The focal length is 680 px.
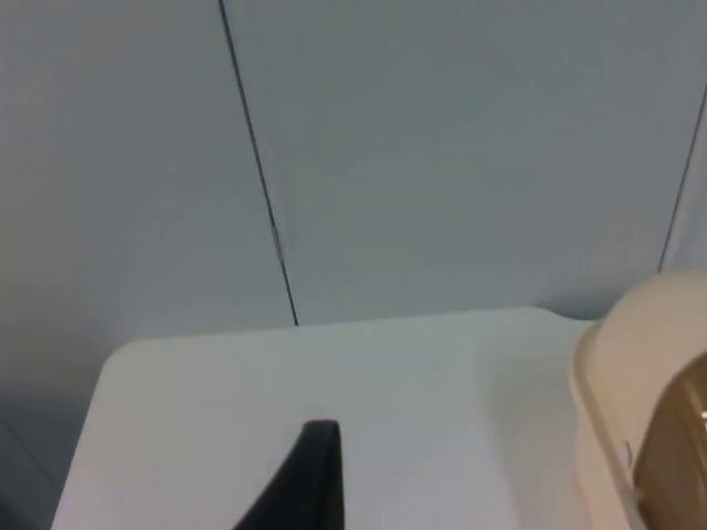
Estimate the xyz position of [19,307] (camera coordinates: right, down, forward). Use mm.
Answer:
(-363, 33, 734)

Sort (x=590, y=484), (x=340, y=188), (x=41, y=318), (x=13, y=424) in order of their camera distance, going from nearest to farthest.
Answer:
(x=590, y=484) < (x=340, y=188) < (x=41, y=318) < (x=13, y=424)

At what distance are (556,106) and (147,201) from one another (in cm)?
38.2

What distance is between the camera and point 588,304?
2.499 feet

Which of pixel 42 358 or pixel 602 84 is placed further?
pixel 42 358

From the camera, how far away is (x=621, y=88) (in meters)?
0.581

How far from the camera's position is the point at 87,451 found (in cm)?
66.9

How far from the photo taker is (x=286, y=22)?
529mm

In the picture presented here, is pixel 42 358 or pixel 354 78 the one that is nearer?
pixel 354 78

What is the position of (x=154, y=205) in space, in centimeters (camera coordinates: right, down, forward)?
(-19.4, -6.8, 64.7)

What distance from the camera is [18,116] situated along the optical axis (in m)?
0.579

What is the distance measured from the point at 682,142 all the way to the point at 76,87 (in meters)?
0.530

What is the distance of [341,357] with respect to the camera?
28.74 inches

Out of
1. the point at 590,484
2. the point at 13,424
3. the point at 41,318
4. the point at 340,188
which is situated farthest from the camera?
the point at 13,424

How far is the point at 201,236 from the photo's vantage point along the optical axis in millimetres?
676

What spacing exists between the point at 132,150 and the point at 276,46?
16.6 cm

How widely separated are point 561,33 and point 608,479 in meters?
0.342

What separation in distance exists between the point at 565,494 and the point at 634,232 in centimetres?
27.4

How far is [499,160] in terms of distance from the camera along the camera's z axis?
24.62 inches

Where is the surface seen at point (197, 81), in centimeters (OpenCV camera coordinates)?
(-13.2, -16.2, 56.1)

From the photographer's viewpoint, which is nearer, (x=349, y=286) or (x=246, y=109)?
(x=246, y=109)

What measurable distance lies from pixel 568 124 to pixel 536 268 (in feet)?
0.571

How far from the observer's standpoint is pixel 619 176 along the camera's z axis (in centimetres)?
64.3
